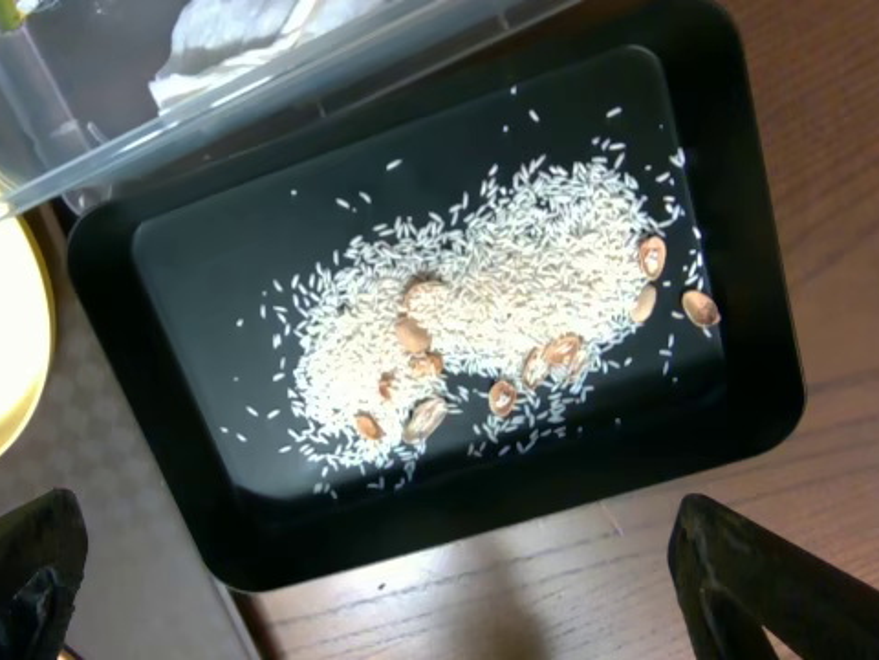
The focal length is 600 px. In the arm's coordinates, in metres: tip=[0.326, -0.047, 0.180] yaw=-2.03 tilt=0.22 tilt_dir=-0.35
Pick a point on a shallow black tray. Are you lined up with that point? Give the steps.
Shallow black tray: at (182, 250)
Spot straight below the gripper: (382, 317)
Error right in the picture ≈ -0.093 m
Error up in the picture ≈ 0.031 m
Picture right, in the arm's axes = (cos(yaw), sin(yaw)) = (cos(-2.03), sin(-2.03)) = (-0.443, -0.896)
Picture up, in the arm's axes = (-sin(yaw), cos(yaw)) = (0.896, -0.443)
Move = error right × picture right + error up × picture up = -0.093 × (-0.443, -0.896) + 0.031 × (0.896, -0.443) = (0.069, 0.070) m
Target = tip + move = (0.326, -0.047) + (0.069, 0.070) = (0.395, 0.023) m
Distance to move = √(0.069² + 0.070²) = 0.098 m
Lined up (within 0.02 m)? 0.098 ≥ 0.02, so no
